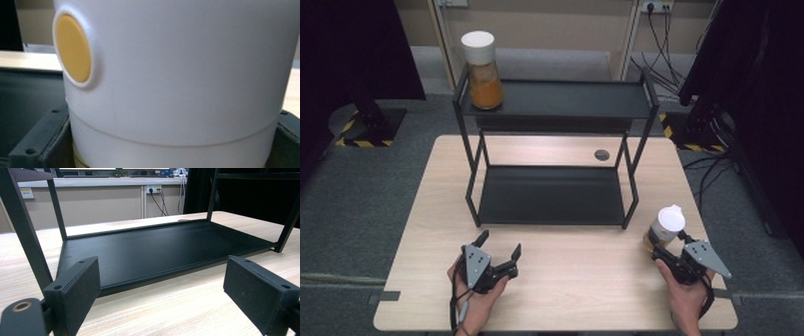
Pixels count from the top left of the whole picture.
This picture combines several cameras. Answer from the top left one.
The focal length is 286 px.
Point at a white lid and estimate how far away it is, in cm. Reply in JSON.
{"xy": [182, 55], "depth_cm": 5.2}
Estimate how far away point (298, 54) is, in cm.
139.8
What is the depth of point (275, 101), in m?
0.07
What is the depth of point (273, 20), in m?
0.05
